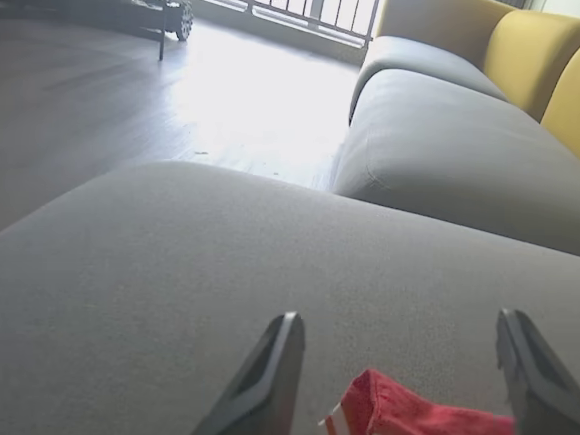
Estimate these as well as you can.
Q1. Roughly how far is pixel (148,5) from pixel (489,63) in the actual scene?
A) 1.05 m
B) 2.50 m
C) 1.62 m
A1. C)

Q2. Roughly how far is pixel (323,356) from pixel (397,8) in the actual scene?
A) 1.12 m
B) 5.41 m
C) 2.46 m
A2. C)

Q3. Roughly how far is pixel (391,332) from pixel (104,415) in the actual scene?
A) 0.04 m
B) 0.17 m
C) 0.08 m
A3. B)

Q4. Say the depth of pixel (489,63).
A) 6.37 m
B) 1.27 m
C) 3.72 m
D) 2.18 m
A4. D)

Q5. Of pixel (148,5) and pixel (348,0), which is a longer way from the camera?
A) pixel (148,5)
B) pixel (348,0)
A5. B)

